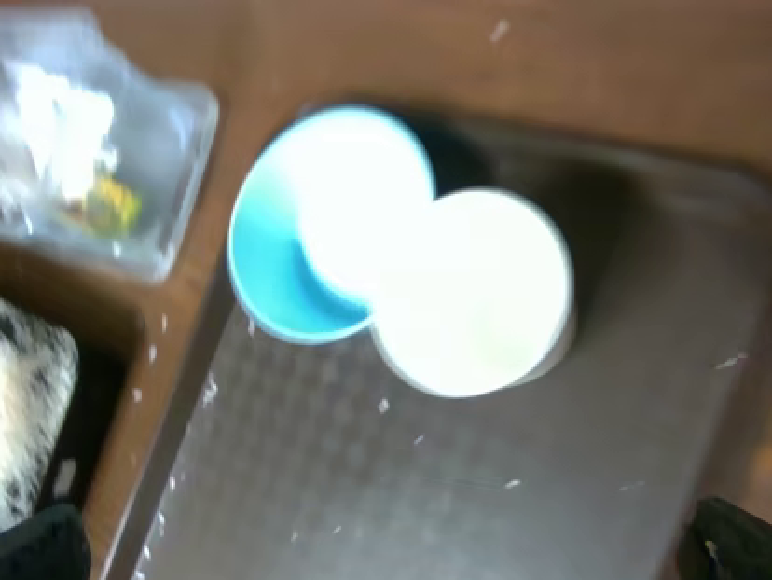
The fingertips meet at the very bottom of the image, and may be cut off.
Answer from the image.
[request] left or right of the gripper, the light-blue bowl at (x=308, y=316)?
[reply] left
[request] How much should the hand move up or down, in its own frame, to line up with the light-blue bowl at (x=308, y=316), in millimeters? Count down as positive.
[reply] 57
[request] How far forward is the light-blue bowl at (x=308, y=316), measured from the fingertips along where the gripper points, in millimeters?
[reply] 232
